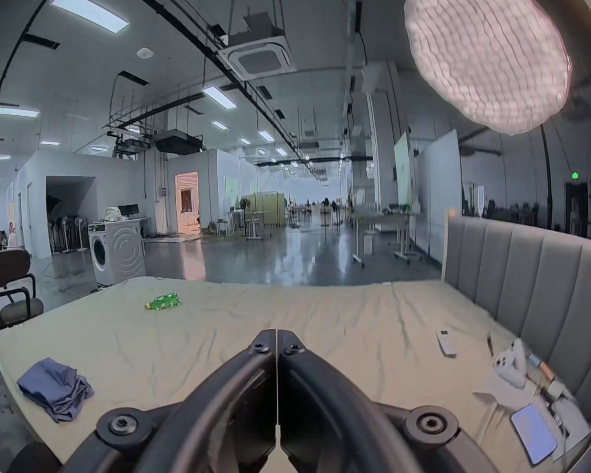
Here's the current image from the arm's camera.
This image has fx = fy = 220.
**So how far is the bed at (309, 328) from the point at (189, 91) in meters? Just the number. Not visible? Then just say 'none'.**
7.6

